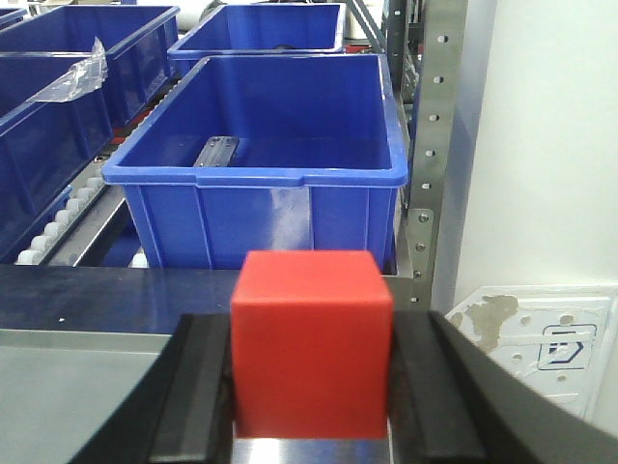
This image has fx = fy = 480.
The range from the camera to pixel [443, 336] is 9.7 cm.
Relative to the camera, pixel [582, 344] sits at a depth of 84.0 cm.
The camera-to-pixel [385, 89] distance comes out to 71.6 cm.
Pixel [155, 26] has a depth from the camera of 114.1 cm.
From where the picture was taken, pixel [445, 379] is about 8.7 cm away.
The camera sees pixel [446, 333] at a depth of 10.0 cm.
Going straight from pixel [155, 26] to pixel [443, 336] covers 120.9 cm.
